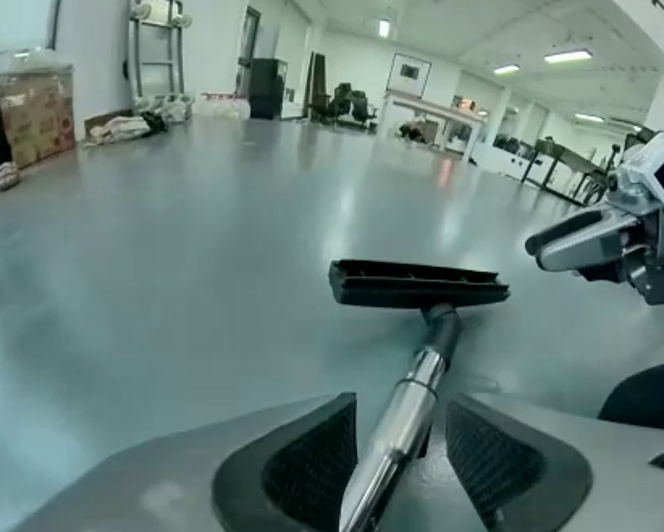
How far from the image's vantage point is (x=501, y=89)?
541.6 cm

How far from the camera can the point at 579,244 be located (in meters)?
0.151

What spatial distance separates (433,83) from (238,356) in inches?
325.51

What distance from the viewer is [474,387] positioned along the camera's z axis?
22.4 cm

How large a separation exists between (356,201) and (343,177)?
239mm

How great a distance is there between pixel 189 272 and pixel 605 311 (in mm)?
844

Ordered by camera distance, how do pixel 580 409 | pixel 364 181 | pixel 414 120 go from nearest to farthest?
pixel 580 409 < pixel 364 181 < pixel 414 120

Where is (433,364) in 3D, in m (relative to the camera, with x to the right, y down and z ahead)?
(0.089, 0.090, 0.198)

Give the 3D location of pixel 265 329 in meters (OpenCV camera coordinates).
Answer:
(-0.078, 0.071, 0.285)

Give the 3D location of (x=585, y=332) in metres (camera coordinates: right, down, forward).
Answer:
(0.463, 0.126, 0.292)

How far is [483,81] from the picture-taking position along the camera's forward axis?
543.4cm

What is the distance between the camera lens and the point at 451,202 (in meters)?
0.798

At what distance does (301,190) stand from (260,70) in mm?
3671

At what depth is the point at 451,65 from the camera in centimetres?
540.9

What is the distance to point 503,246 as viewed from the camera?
1.800 ft

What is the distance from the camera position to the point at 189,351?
0.824 ft

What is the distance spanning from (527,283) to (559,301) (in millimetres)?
83

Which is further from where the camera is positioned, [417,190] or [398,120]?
[398,120]

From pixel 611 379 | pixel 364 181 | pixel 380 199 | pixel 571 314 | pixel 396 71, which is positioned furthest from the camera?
pixel 396 71

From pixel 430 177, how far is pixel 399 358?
110.1 centimetres

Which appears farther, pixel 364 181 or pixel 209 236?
pixel 364 181

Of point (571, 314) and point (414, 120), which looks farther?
point (414, 120)

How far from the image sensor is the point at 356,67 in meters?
5.641
